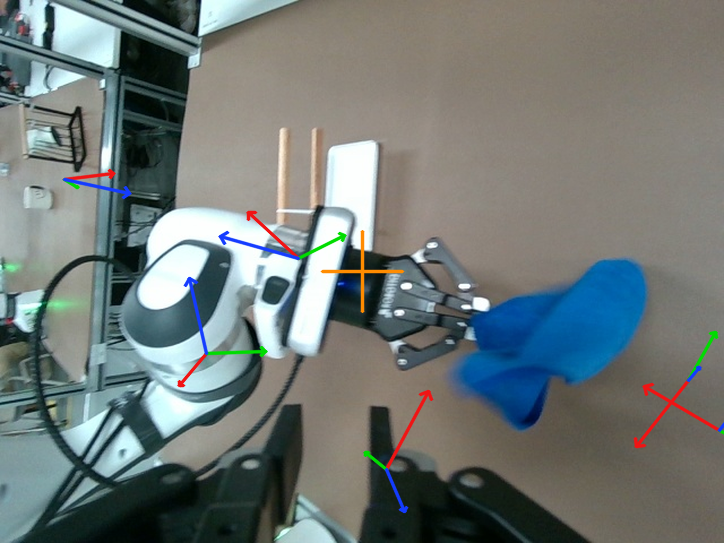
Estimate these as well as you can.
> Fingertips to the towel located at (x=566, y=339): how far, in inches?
Approximately 11.7 inches.
